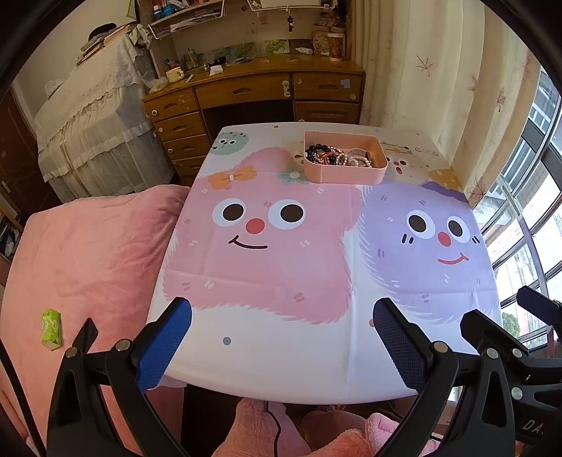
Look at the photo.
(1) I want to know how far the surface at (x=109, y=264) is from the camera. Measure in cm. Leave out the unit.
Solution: 51.0
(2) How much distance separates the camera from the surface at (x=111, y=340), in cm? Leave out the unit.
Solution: 38.9
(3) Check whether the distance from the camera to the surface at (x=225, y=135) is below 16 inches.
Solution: no
